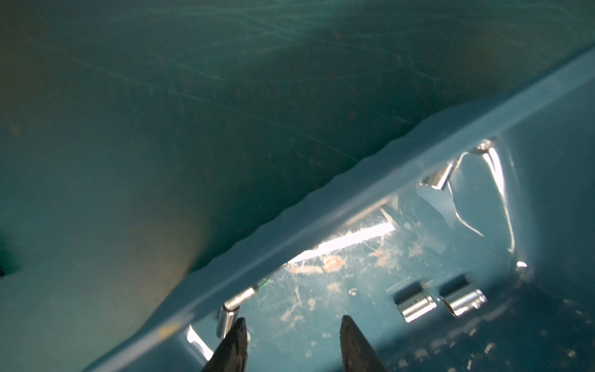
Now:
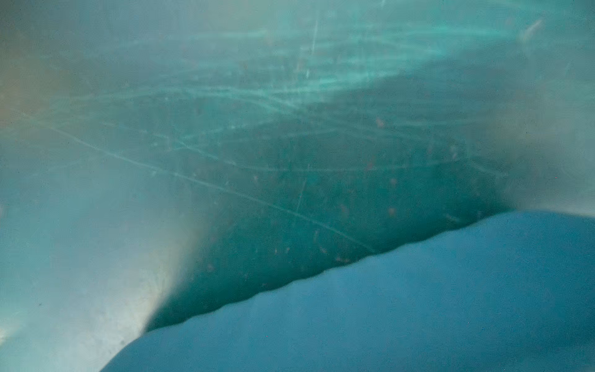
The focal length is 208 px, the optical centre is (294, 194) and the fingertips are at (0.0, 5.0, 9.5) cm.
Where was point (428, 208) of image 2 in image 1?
[382, 112]
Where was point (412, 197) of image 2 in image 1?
[369, 103]
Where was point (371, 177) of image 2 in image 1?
[334, 86]
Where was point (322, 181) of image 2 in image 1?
[294, 91]
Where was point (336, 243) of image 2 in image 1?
[310, 148]
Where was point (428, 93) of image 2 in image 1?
[375, 7]
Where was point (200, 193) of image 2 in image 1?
[193, 108]
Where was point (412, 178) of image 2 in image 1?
[367, 85]
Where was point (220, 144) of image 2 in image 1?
[206, 61]
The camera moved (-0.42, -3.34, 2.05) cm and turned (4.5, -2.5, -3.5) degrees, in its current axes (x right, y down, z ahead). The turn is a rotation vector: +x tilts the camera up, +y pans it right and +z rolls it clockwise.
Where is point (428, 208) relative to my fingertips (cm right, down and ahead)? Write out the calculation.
Same point in image 1: (382, 112)
Lens distortion: small, but non-square pixels can throw off triangulation
Depth by eye ≈ 8.7 cm
Right of the camera = (x - centre x) × depth / focal length = (428 - 294) × 8.7 / 208 = 5.6 cm
Down from the camera = (y - centre y) × depth / focal length = (208 - 194) × 8.7 / 208 = 0.6 cm
From the fingertips = (right, down, depth) - fingertips = (5.6, 0.6, 8.7) - (0.0, 5.0, 9.5) = (5.6, -4.4, -0.8) cm
Between the fingers? no
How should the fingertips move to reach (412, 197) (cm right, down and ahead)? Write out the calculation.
Same point in image 1: (369, 103)
Lens distortion: small, but non-square pixels can throw off triangulation
Depth by eye ≈ 8.5 cm
Right of the camera = (x - centre x) × depth / focal length = (412 - 294) × 8.5 / 208 = 4.8 cm
Down from the camera = (y - centre y) × depth / focal length = (197 - 194) × 8.5 / 208 = 0.1 cm
From the fingertips = (right, down, depth) - fingertips = (4.8, 0.1, 8.5) - (0.0, 5.0, 9.5) = (4.8, -4.9, -1.0) cm
Between the fingers? no
